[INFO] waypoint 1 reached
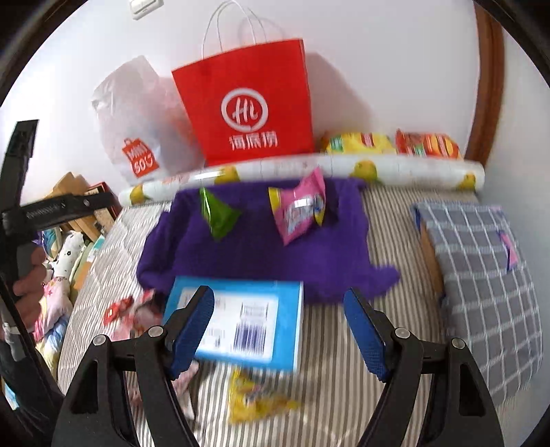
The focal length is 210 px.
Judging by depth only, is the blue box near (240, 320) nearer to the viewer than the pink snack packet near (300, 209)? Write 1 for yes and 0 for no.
1

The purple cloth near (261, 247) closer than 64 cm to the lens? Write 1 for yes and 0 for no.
1

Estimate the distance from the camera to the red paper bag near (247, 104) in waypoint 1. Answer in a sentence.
From the lens, the red paper bag near (247, 104) in waypoint 1 is about 30.9 cm away.

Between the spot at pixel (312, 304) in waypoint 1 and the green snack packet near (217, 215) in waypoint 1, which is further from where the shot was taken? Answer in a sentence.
In terms of distance to the camera, between the green snack packet near (217, 215) in waypoint 1 and the spot at pixel (312, 304) in waypoint 1 the larger belongs to the green snack packet near (217, 215) in waypoint 1.

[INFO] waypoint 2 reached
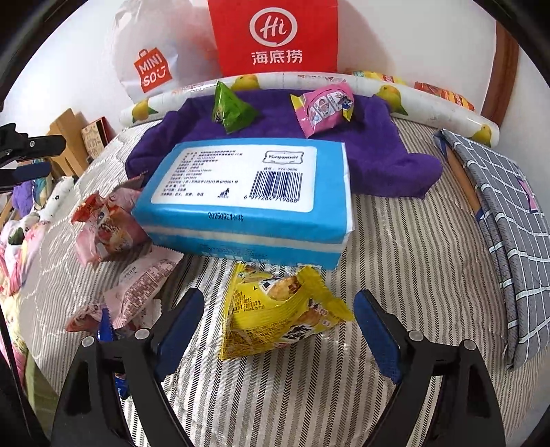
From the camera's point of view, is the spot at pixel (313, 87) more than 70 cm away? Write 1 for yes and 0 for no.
0

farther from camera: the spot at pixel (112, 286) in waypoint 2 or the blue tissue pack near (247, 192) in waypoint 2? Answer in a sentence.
As for the spot at pixel (112, 286) in waypoint 2 and the blue tissue pack near (247, 192) in waypoint 2, the farther away is the spot at pixel (112, 286) in waypoint 2.

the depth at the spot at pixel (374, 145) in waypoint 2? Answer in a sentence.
The spot at pixel (374, 145) in waypoint 2 lies at roughly 22.9 cm from the camera.

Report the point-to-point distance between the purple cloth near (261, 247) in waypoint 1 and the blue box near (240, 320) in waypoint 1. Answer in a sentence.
From the purple cloth near (261, 247) in waypoint 1 to the blue box near (240, 320) in waypoint 1 it is 13.9 cm.

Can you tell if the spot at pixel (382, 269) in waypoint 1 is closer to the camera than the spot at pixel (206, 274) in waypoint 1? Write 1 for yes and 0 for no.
1

